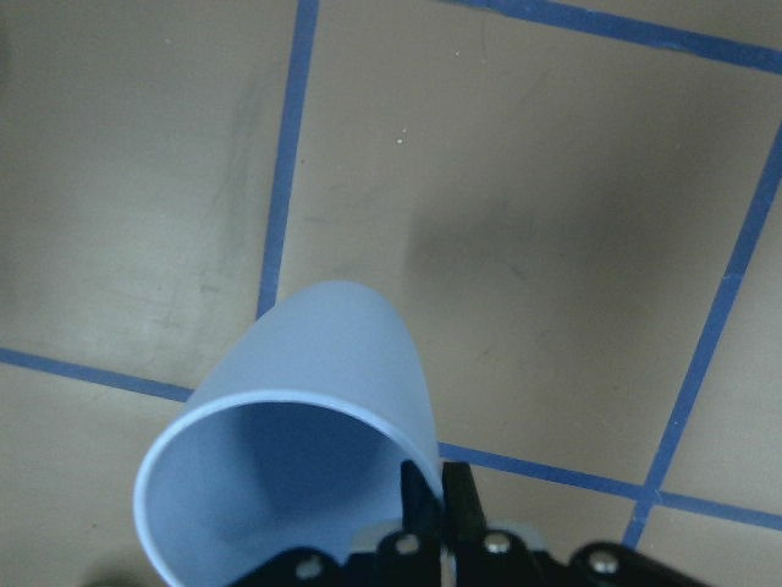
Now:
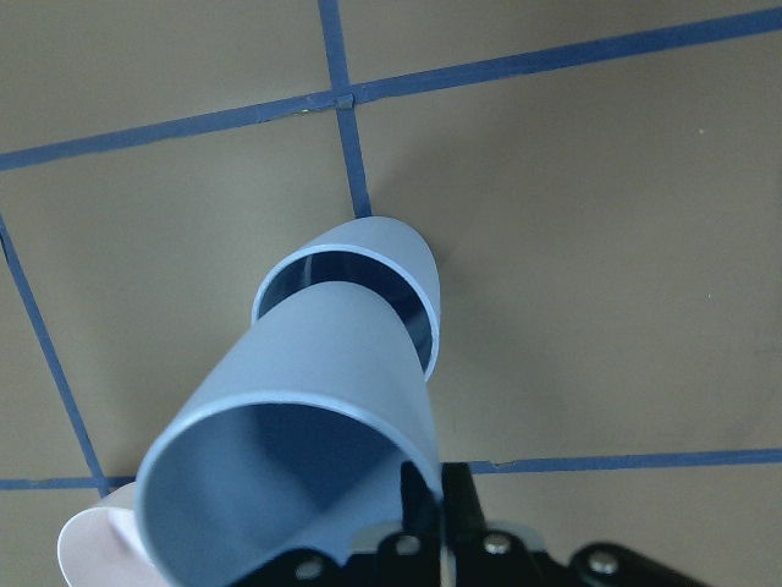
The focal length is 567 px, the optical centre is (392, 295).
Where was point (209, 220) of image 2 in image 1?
out of view
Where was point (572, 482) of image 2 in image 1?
[21, 381]
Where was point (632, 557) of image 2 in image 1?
on the gripper
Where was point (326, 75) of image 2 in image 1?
out of view
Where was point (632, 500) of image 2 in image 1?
[78, 416]
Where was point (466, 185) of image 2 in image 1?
out of view
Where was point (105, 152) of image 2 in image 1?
out of view
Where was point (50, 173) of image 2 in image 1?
out of view
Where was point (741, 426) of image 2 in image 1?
[183, 362]
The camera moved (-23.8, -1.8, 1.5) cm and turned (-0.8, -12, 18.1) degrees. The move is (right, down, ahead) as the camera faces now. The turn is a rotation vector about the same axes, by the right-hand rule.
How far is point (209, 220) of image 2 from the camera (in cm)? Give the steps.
In image 1: out of view, so can't triangulate
Depth ≈ 34.5 cm
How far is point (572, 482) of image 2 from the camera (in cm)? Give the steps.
In image 1: (21, 381)
Lens distortion: small
Without the rotation = (21, 381) rotated by (0.8, 12, -18.1) degrees = (209, 448)
Shift in x = 209 - 572 = -363 px
Pixels from centre = 209 - 392 = -183 px
Depth = (focal length × move right - pixels from centre × move ahead) / shift = (567 × (-23.8) - (-183) × 1.5) / (-363) = (-13494.6 - (-274.5)) / (-363) = -13220.1 / (-363) = 36.4 cm
